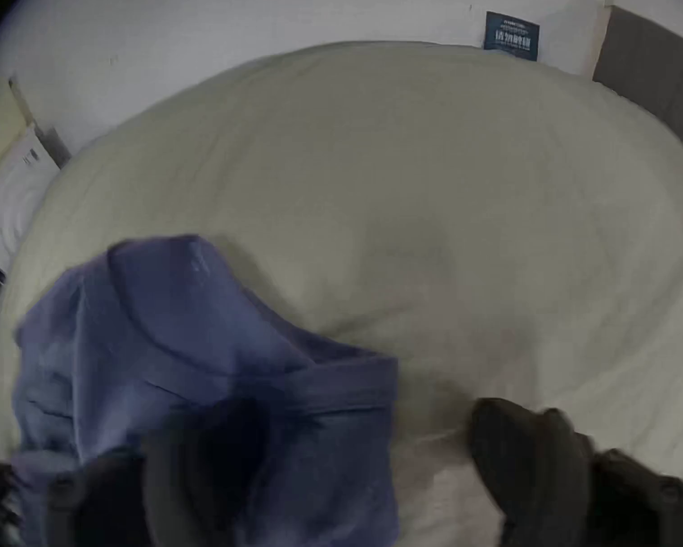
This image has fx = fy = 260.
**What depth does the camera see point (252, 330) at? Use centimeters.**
roughly 12.3cm

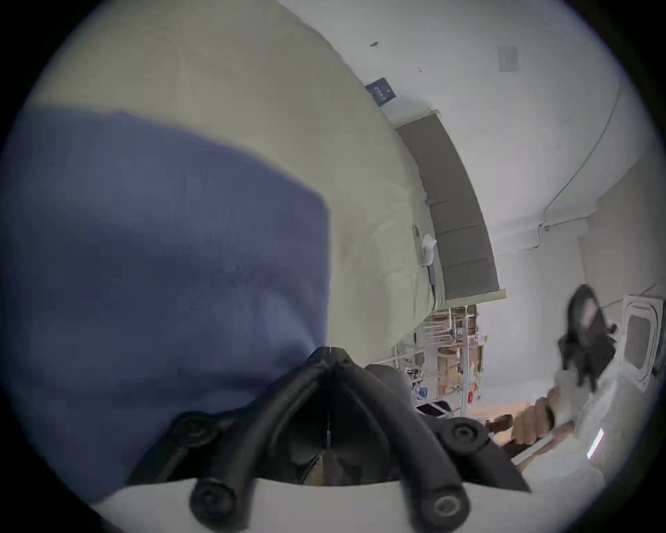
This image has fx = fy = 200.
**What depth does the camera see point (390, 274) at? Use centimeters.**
roughly 36.3cm

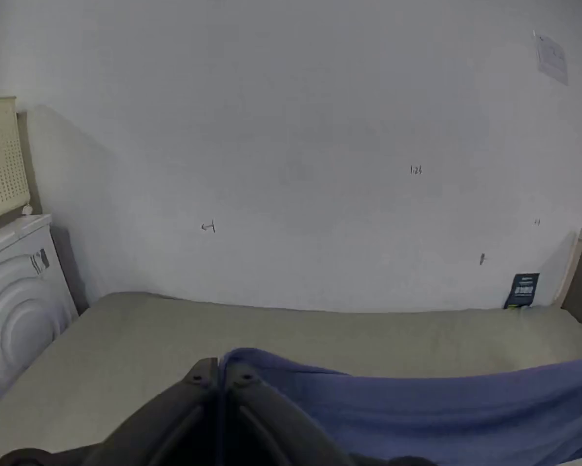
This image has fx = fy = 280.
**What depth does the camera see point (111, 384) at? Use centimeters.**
roughly 50.7cm

